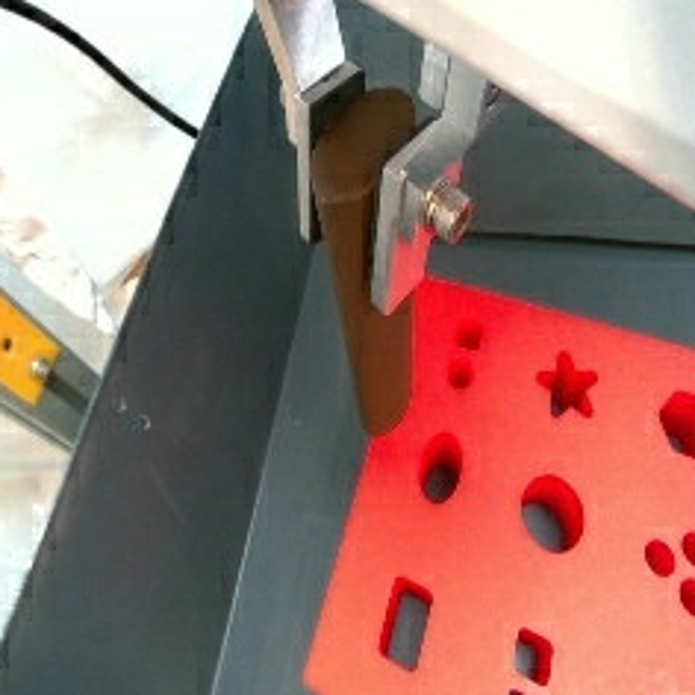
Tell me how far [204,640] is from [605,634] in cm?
25.4

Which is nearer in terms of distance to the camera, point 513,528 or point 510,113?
point 513,528

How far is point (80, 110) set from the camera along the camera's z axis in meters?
0.323

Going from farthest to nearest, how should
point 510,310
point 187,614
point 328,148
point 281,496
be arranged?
point 281,496 → point 510,310 → point 187,614 → point 328,148

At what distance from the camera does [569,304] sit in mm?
386

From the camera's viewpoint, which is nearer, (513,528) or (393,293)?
(393,293)

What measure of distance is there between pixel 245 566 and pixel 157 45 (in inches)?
12.63

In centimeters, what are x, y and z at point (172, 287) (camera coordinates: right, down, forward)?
(-11.9, -3.1, 30.8)

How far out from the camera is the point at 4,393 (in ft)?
0.847

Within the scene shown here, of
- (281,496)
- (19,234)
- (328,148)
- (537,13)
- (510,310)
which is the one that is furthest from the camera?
(281,496)

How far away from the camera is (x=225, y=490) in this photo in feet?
1.136

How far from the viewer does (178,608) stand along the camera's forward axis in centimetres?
30.5

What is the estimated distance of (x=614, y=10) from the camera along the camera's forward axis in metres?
0.062

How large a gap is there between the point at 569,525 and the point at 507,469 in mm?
48

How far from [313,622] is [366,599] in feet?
0.221

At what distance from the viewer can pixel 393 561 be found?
29.0 centimetres

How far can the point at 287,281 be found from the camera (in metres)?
0.420

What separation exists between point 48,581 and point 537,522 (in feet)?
0.978

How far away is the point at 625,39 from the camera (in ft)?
0.205

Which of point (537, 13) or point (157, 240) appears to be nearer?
point (537, 13)

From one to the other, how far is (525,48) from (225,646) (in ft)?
1.159

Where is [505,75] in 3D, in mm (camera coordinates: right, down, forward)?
(25, -32, 73)

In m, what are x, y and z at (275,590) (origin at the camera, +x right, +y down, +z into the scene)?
(-0.054, 0.137, 0.345)
